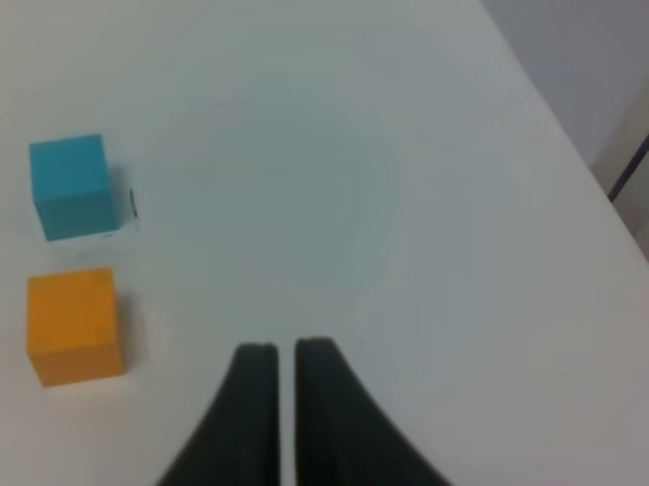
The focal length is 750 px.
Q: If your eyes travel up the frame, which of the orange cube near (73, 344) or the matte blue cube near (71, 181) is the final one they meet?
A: the matte blue cube
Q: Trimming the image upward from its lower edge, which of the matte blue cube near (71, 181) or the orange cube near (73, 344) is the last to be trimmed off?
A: the matte blue cube
